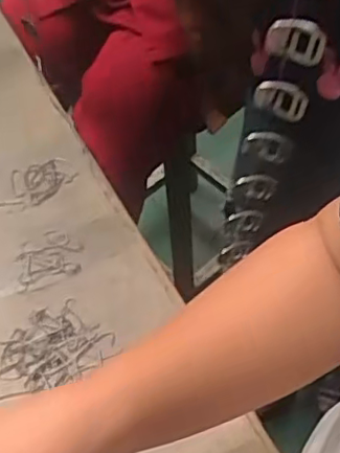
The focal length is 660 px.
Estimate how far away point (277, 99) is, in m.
0.483
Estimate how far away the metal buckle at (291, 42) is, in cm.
43.5
